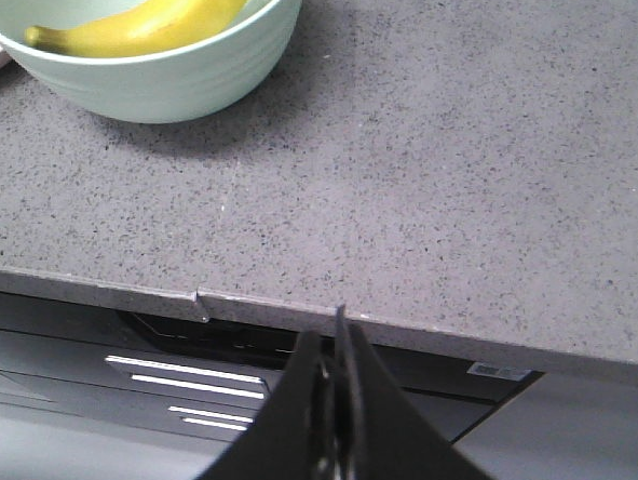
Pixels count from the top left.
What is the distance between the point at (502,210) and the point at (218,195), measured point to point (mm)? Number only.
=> 176
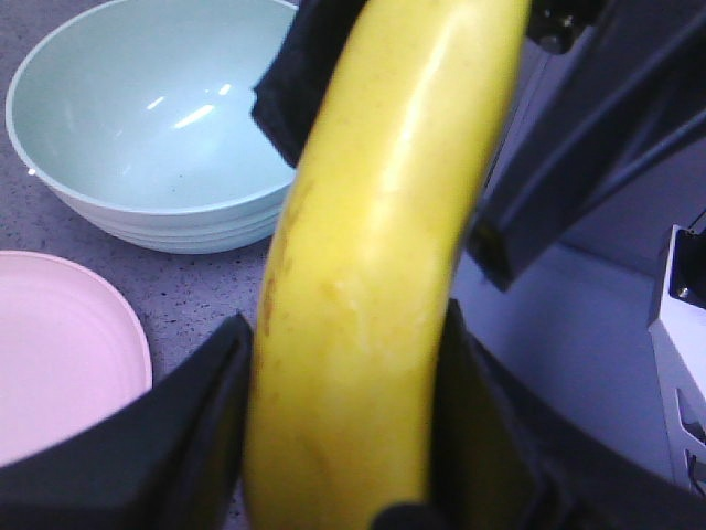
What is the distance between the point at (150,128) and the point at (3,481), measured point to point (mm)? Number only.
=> 371
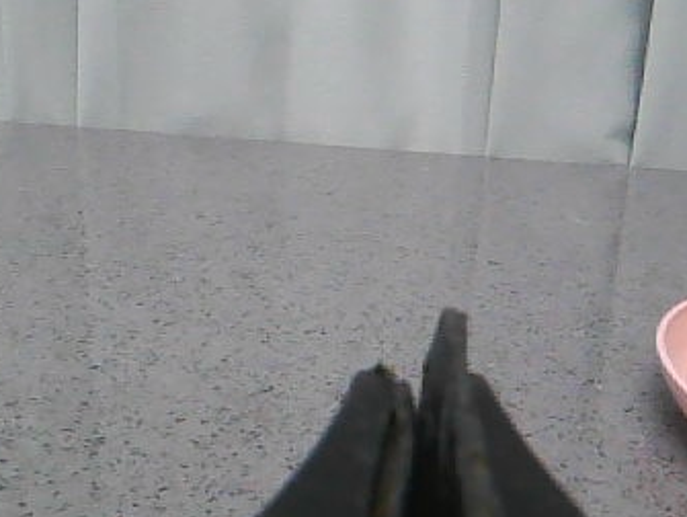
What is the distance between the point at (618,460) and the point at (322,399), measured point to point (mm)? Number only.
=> 108
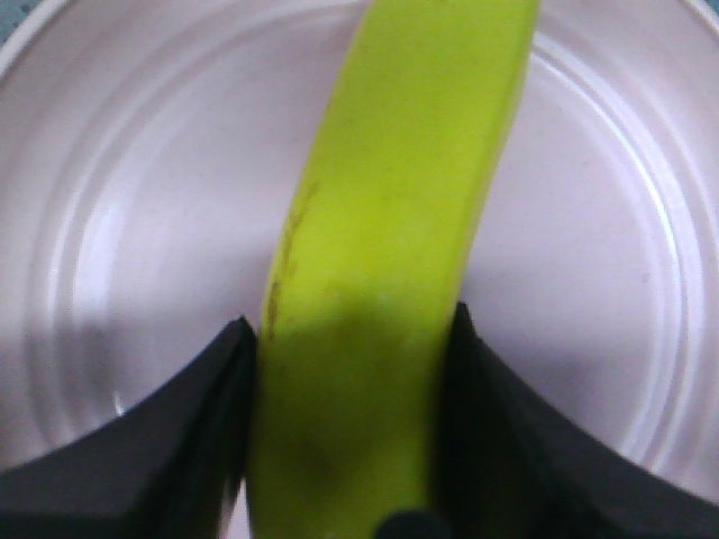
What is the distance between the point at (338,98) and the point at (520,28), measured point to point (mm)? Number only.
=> 38
